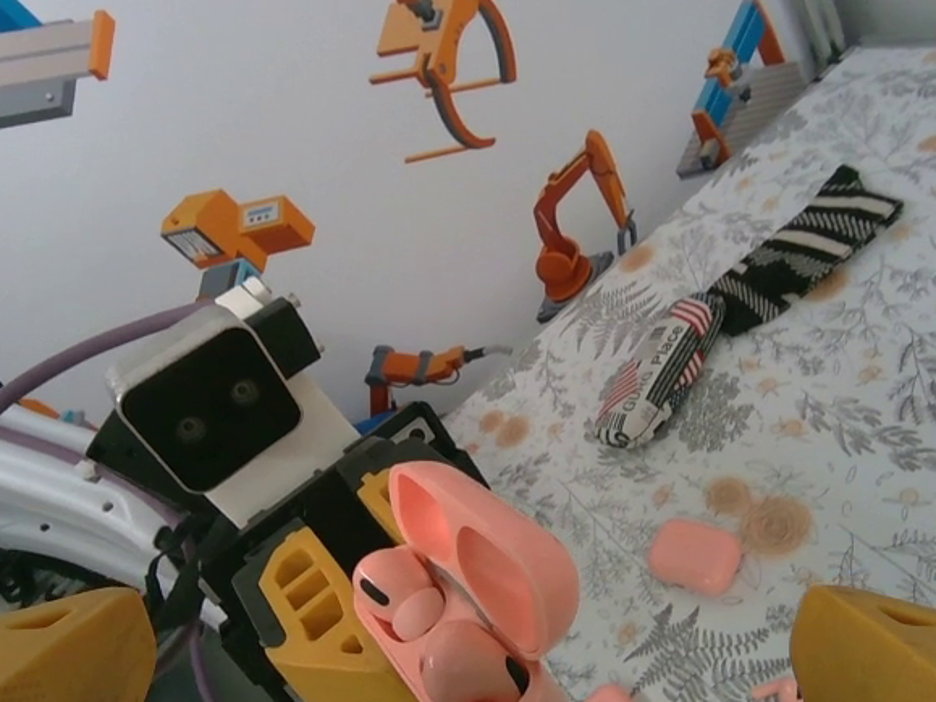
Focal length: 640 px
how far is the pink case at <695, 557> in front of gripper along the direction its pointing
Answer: ~25.6 centimeters
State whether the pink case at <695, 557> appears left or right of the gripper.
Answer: Right
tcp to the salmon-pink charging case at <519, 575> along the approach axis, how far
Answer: ~1.5 centimeters
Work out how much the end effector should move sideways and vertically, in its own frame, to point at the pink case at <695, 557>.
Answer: Right: 14.8 centimeters and down: 21.3 centimeters
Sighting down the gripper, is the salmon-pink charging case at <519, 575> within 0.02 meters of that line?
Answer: Yes
